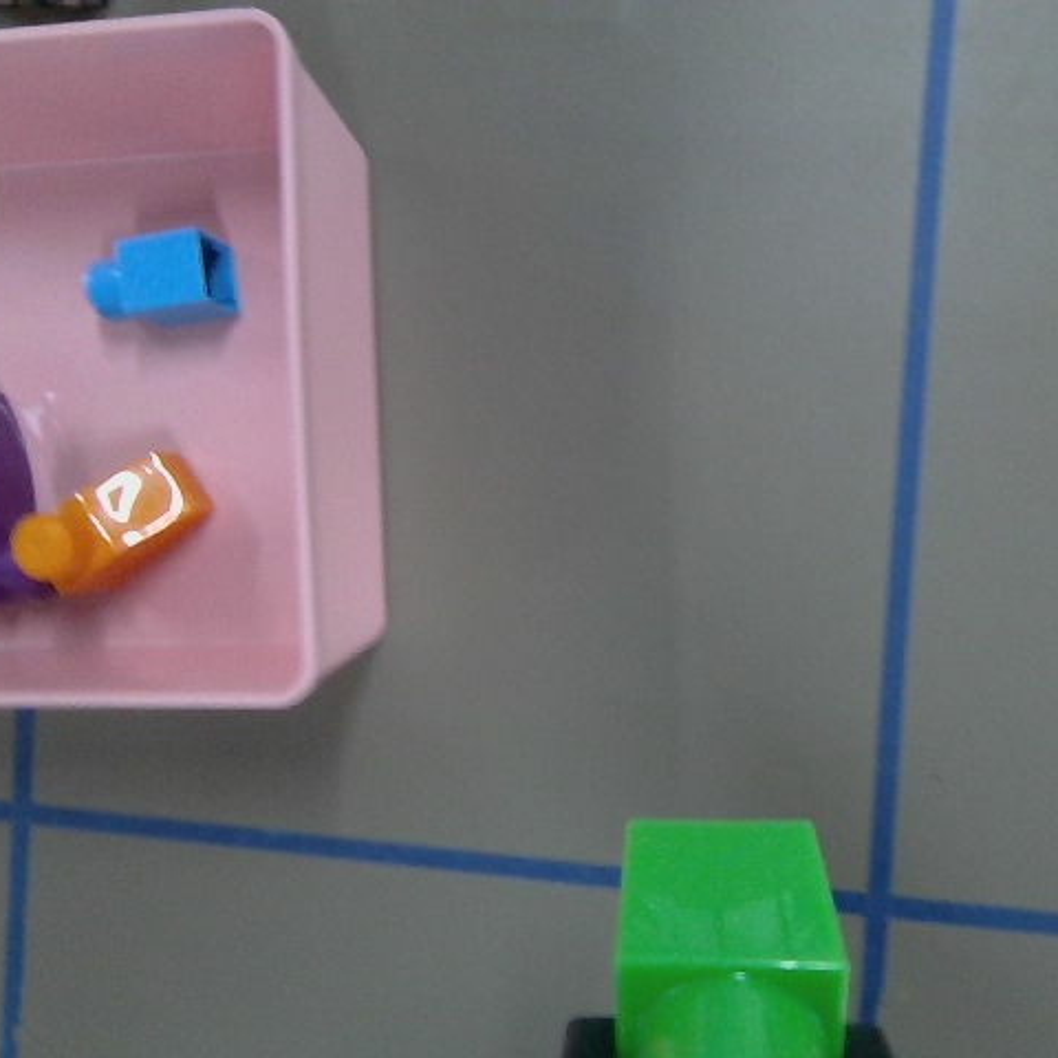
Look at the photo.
Reading the photo row by row from the top, which of the green block located at (x=730, y=959) or the small blue block located at (x=166, y=276) would you reach first?
[A] the small blue block [B] the green block
A
Going from the bottom of the image toward the top, which do you get to later: the small blue block located at (x=166, y=276) or the green block located at (x=730, y=959)?
[A] the green block [B] the small blue block
B
If you ran np.flipud on the photo, which side would the small blue block located at (x=166, y=276) appear on, right or left?
[A] left [B] right
A
In a horizontally flipped copy of this image, which side of the green block located at (x=730, y=959) would the orange block located at (x=126, y=519) be on, right or left?
[A] right [B] left
A
